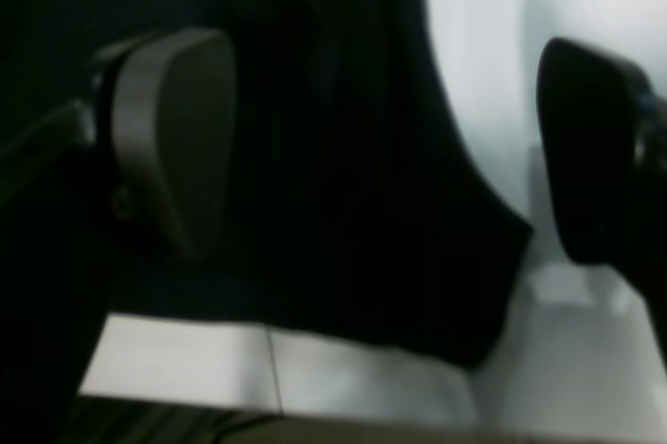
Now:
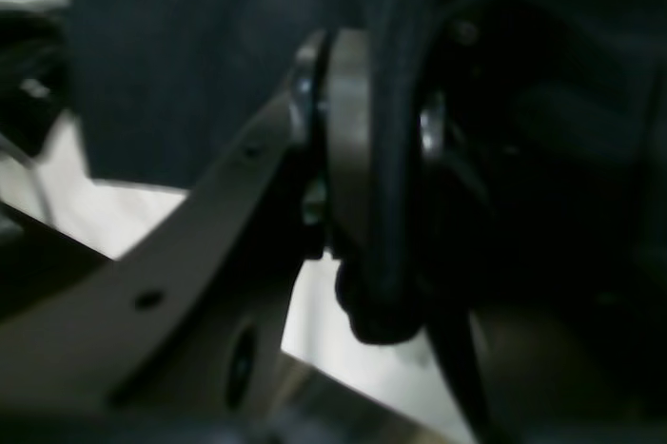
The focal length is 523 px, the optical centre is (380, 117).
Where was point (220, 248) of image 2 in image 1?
on the gripper
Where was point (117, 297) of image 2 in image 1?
on the gripper
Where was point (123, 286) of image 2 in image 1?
on the gripper
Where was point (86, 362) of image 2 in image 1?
on the gripper
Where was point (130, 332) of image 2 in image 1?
on the gripper
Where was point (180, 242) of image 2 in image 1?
on the gripper
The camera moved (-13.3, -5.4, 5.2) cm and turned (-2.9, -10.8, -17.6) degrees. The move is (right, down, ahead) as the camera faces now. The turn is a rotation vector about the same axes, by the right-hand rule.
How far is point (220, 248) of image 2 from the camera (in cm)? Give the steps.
Same point in image 1: it moves with the camera, so can't triangulate
Estimated depth ≈ 6.4 cm
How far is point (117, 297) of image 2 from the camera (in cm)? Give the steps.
Same point in image 1: it moves with the camera, so can't triangulate
Estimated depth ≈ 5.7 cm
